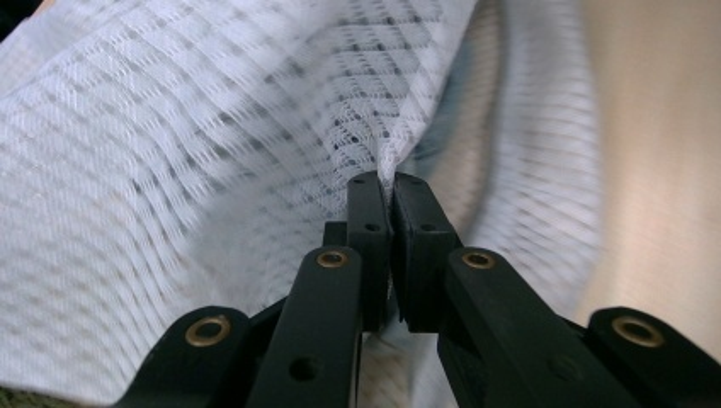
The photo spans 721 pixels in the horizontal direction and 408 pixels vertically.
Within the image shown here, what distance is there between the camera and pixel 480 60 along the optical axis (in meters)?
0.18

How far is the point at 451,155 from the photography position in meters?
0.18

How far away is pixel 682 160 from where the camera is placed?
154 millimetres

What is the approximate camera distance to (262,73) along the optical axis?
0.16m

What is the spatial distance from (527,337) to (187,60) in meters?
0.18

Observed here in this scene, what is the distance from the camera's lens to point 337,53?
15.5 centimetres

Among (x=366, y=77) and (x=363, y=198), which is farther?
(x=366, y=77)

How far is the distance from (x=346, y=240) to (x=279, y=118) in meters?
0.08

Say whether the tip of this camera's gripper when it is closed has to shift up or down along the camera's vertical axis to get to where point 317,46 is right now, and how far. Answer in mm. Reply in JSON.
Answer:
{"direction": "up", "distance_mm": 69}

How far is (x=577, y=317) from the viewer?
142 mm

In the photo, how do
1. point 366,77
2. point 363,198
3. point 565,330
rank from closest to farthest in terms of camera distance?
point 565,330 < point 363,198 < point 366,77

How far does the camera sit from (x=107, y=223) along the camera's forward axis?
17.3 centimetres

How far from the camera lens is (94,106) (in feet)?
0.56

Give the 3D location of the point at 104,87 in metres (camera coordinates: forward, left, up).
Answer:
(0.170, 0.119, 0.054)

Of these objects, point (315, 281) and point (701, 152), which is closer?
point (315, 281)

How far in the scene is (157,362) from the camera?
0.06m

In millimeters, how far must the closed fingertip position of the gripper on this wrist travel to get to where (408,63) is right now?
65

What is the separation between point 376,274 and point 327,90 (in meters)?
0.10

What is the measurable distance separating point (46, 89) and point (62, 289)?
0.10m

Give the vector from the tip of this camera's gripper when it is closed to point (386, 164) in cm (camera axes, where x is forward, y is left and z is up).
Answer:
(1.7, 0.1, 1.6)

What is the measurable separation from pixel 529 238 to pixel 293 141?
0.357 ft

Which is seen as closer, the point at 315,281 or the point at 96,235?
the point at 315,281

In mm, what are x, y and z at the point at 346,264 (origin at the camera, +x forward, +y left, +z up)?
(76, 3, -12)

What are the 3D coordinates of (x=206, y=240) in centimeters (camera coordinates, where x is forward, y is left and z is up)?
(16.9, 7.1, -1.7)

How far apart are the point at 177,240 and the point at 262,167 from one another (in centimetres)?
5.3

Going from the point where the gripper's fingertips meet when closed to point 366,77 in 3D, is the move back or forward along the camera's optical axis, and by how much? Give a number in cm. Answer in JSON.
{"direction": "forward", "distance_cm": 3.8}

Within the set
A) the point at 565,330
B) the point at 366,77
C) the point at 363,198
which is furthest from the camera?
the point at 366,77
